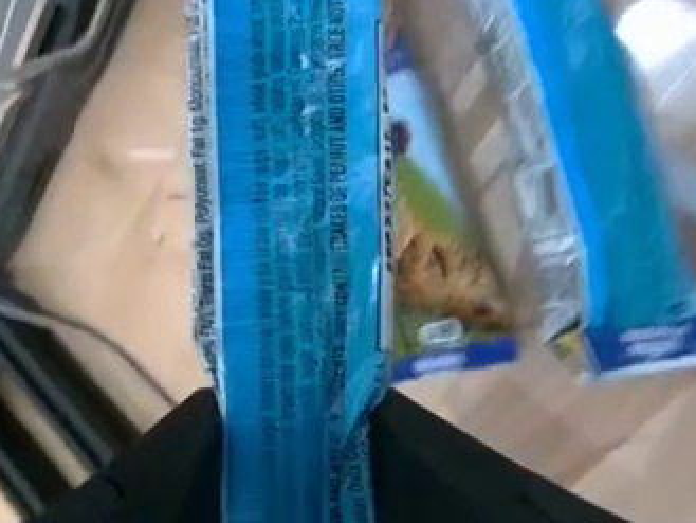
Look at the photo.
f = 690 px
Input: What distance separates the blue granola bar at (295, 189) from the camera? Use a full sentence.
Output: From the look of it, the blue granola bar at (295, 189) is 9.3 cm from the camera.
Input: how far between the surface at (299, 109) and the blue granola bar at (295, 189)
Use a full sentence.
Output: A straight line from the surface at (299, 109) to the blue granola bar at (295, 189) would be 1.1 cm long.
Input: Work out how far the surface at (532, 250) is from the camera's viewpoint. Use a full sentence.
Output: In camera coordinates, the surface at (532, 250) has a depth of 19.4 cm.
